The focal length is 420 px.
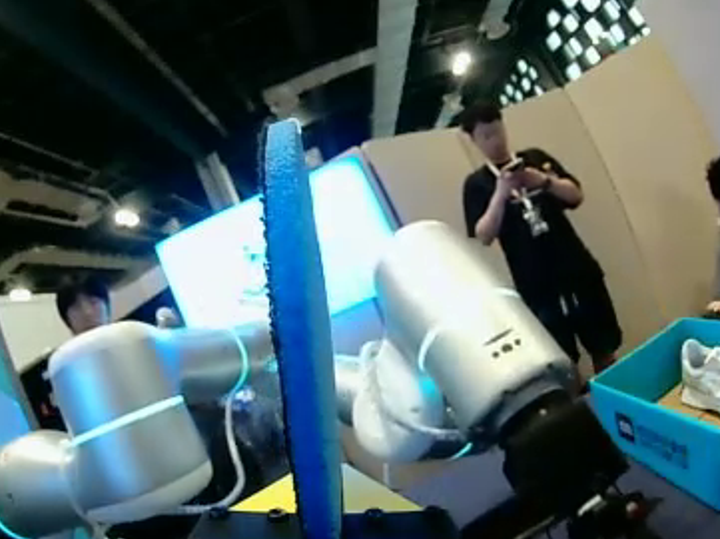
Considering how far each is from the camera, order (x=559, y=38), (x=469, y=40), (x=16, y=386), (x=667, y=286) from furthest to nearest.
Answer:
(x=469, y=40) > (x=559, y=38) > (x=667, y=286) > (x=16, y=386)

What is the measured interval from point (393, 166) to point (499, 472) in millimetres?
1573

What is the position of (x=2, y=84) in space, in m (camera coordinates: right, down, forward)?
(-3.118, -1.800, 2.475)

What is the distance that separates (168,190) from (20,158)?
2.178 m

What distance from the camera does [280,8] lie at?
3.638 m

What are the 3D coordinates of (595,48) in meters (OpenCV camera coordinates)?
(2.717, -2.585, 3.792)

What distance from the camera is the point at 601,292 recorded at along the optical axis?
5.852ft

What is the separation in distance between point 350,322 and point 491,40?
199.67 inches

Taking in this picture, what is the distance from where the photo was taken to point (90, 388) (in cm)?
30.6

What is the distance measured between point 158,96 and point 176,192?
1616 millimetres

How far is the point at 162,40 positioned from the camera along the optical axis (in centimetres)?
332.4

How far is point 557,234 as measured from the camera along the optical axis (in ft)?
5.956

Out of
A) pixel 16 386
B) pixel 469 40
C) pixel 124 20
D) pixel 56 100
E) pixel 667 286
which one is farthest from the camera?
pixel 469 40

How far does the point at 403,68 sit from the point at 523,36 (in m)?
1.706

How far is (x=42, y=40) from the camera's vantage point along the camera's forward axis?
7.957 feet

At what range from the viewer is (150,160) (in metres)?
4.822

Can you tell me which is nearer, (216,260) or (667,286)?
(216,260)

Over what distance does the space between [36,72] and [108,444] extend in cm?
407.2

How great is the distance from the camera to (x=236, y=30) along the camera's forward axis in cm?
368.0

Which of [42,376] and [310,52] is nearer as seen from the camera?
[42,376]

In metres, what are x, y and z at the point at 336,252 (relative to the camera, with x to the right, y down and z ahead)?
(-0.108, -0.078, 1.915)

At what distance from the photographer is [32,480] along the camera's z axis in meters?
0.276

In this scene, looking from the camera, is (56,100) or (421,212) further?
(56,100)
